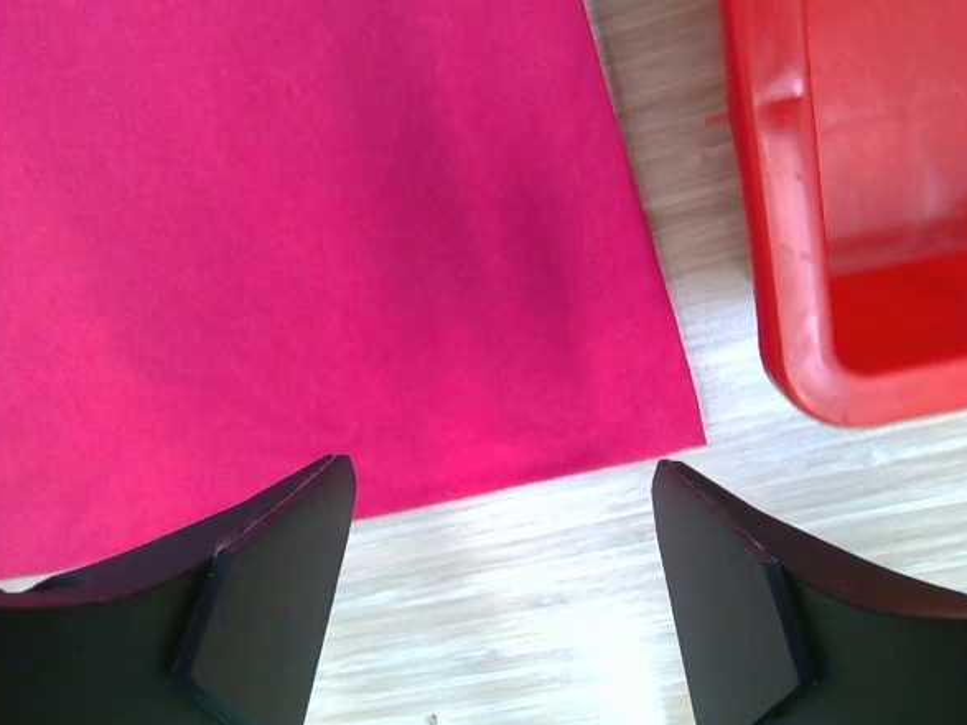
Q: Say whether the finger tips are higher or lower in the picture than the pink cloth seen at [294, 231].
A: Lower
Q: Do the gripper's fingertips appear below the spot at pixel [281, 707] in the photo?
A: No
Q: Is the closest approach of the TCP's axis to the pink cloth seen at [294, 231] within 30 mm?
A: No
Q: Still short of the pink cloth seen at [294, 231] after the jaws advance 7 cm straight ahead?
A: Yes
